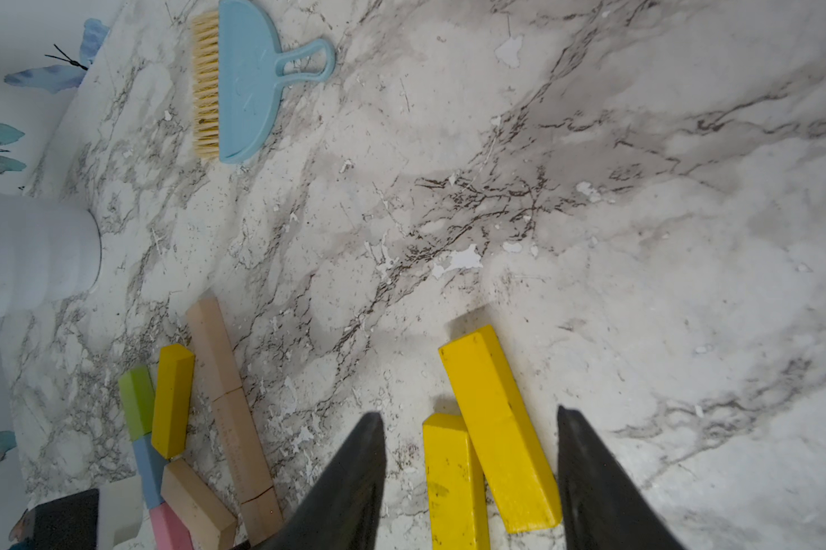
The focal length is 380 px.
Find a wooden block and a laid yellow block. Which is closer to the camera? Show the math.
Wooden block: at (193, 500), depth ≈ 32.5 cm
Laid yellow block: at (452, 468), depth ≈ 20.4 cm
Depths: 20.4 < 32.5
Answer: laid yellow block
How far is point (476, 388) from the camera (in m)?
0.196
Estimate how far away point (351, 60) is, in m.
0.251
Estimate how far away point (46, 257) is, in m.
0.377
